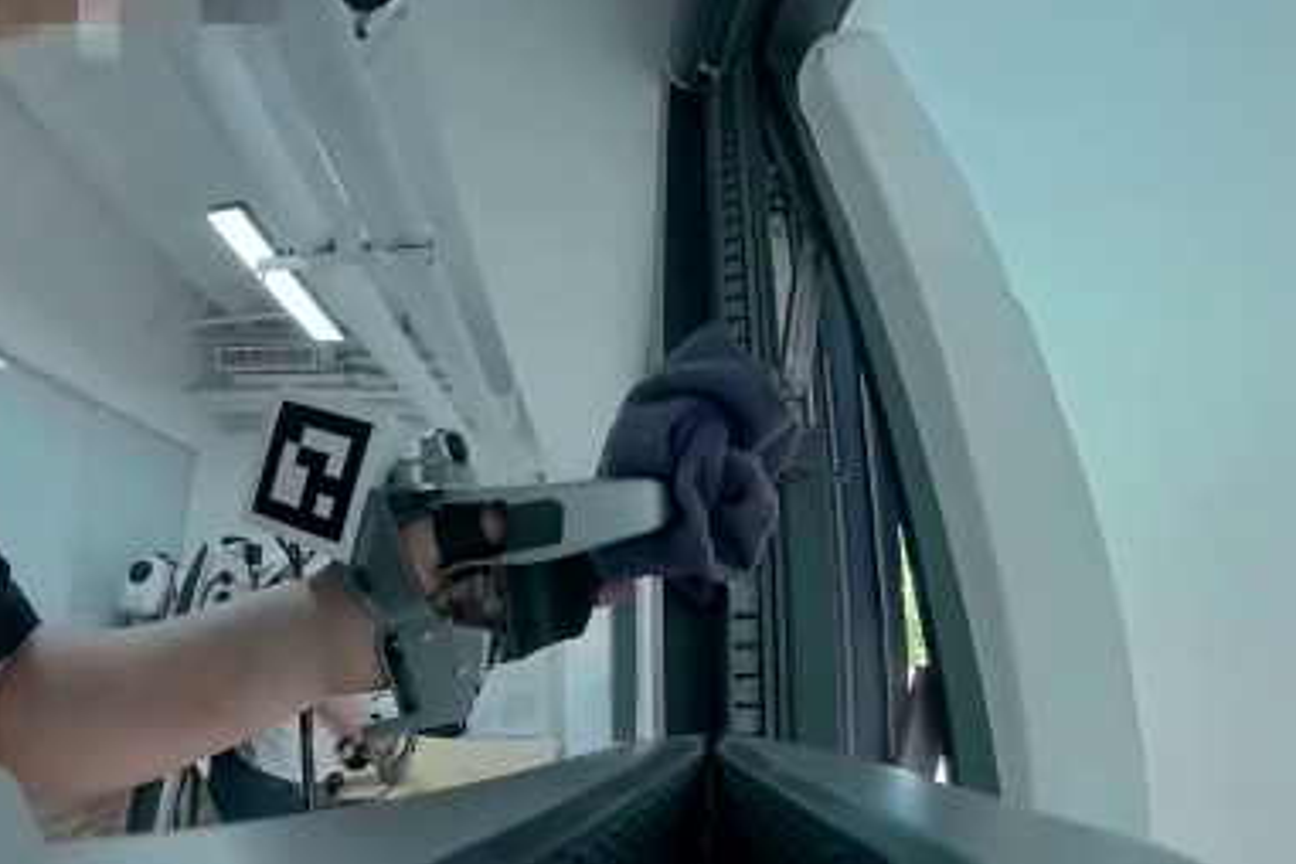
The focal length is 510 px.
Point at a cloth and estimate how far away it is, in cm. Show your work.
Pixel: (705, 430)
Edge pixels: (667, 577), (727, 336)
Size in the image = sqrt((727 - 667)**2 + (577 - 336)**2) = 248 px
Physical size ~ 11.1 cm
Depth = focal length * physical size / size in the image = 510 * 11.1 / 248 = 22.8 cm
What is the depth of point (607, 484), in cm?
21.1
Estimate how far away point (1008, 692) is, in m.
0.25
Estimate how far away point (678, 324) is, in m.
0.31
